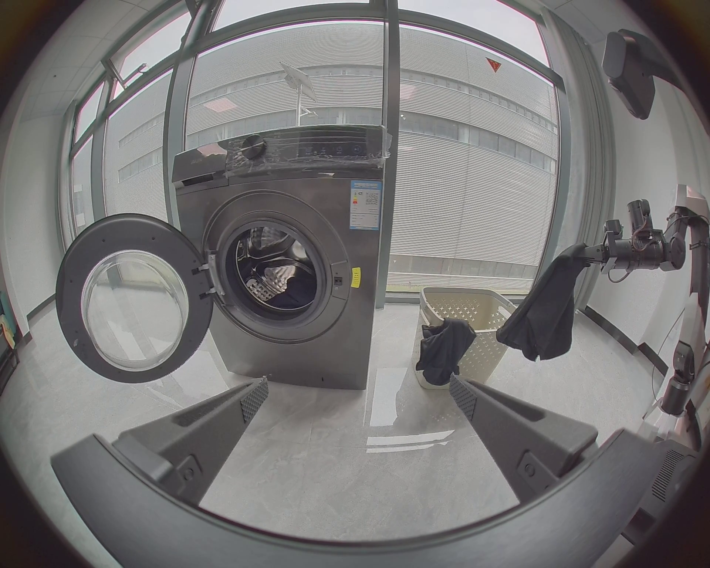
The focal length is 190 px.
Input: Is it the case that the point at (433, 346) lies farther from the camera than the point at (498, 215)? Format: JSON
Output: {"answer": false}
Input: Depth of the point at (350, 243) from the viewer in centimetres? Format: JSON
Output: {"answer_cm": 44.7}
Input: Determine whether the point at (343, 203) is located at a distance greater than 90 cm from the camera. Format: JSON
Output: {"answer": false}
